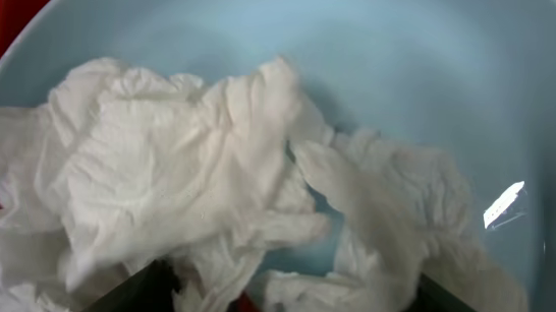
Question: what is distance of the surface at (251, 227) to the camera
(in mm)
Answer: 90 millimetres.

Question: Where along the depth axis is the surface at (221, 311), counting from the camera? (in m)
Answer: 0.09 metres.

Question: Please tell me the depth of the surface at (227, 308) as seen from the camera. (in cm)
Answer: 9 centimetres.

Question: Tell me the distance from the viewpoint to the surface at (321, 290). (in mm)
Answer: 86 millimetres.

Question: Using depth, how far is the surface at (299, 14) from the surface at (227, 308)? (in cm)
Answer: 9 centimetres.

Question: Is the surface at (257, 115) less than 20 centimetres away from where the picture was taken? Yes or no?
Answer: Yes.

